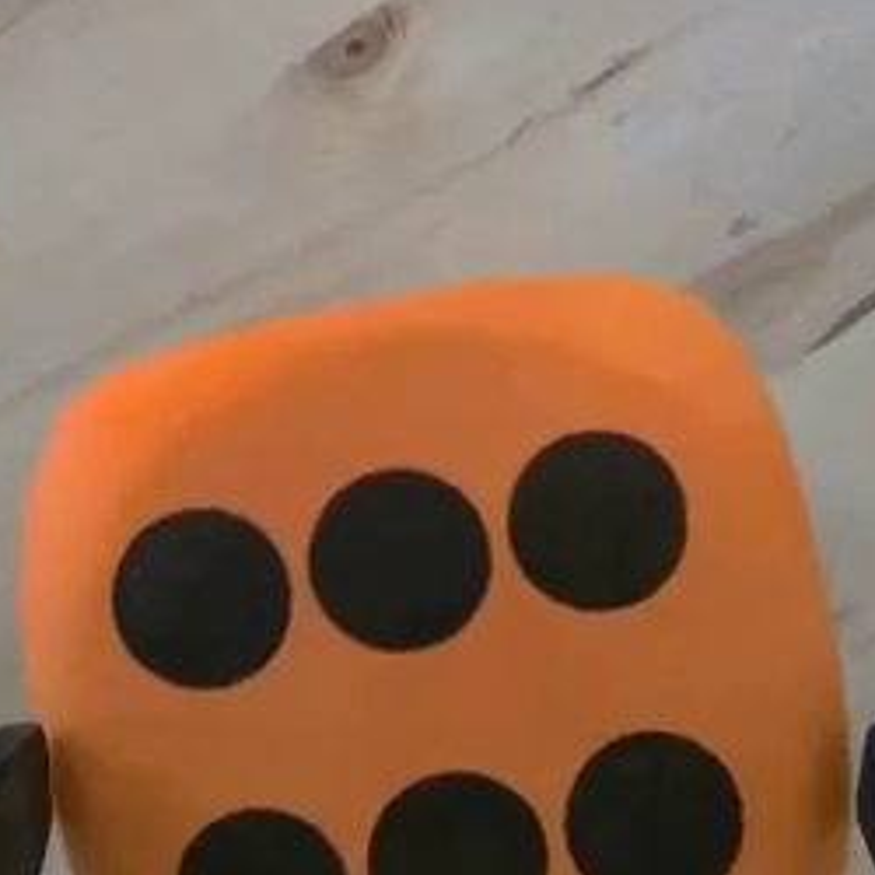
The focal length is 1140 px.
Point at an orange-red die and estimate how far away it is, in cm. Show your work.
Position in the image: (432, 659)
Edges: (58, 775), (827, 621)
Size in pixels = √((827 − 58)² + (775 − 621)²) = 784 px
Physical size ≈ 7.5 cm
Depth = focal length × physical size ÷ size in pixels = 1140 × 7.5 ÷ 784 = 10.9 cm
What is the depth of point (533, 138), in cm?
18.3
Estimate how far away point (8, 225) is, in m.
0.19
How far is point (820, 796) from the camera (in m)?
0.11
